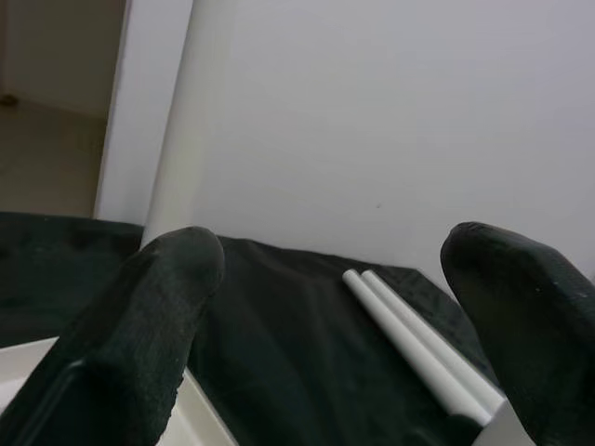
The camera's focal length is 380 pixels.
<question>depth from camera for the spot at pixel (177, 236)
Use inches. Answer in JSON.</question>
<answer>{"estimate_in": 3.5}</answer>
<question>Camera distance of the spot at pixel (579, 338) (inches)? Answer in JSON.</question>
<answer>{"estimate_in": 2.4}</answer>
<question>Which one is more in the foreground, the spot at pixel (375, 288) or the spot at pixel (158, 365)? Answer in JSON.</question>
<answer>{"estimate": "spot at pixel (158, 365)"}</answer>
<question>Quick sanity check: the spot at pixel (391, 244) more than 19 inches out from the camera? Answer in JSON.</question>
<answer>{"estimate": true}</answer>
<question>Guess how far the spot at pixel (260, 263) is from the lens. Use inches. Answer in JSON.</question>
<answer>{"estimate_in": 26.8}</answer>
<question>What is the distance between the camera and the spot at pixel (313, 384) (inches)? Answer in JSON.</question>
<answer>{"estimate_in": 18.2}</answer>
